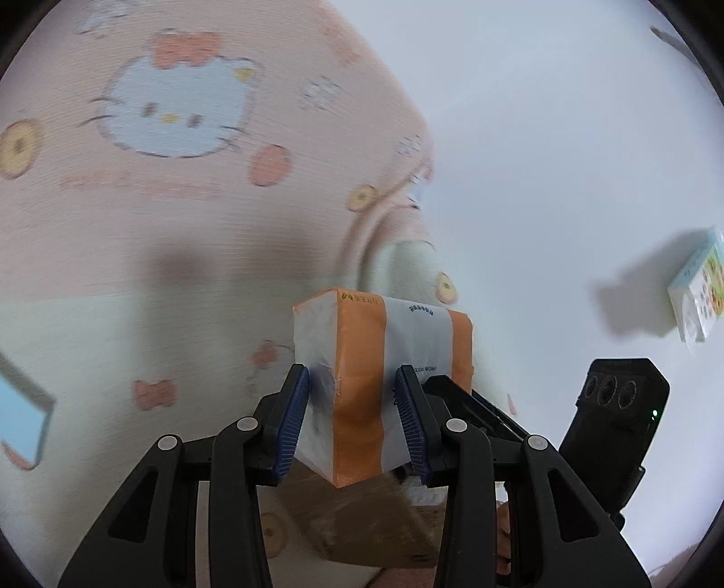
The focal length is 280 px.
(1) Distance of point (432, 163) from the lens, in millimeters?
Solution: I'd say 564 mm.
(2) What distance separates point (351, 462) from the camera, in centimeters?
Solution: It's roughly 11.1 cm from the lens.
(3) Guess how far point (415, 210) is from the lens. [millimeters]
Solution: Estimated at 529 mm.
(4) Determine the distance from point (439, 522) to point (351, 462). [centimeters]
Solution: Best guess: 29.7 cm.
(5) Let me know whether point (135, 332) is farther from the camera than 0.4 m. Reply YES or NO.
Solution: NO
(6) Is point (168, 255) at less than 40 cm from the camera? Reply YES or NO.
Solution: YES
